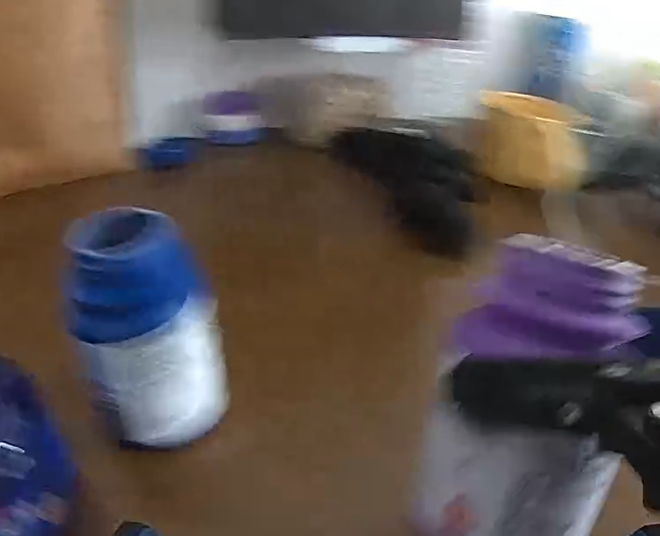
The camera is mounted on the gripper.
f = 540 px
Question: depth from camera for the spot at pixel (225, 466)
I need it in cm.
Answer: Maybe 23.0 cm.

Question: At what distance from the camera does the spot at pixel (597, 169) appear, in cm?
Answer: Maybe 49.4 cm.

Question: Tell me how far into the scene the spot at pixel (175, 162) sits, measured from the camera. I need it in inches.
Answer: It's 20.4 in away.

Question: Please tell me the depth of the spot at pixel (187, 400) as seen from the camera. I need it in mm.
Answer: Roughly 228 mm from the viewpoint.

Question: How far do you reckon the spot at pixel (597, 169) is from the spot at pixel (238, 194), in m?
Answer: approx 0.345 m

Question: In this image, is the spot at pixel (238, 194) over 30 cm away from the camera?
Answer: Yes

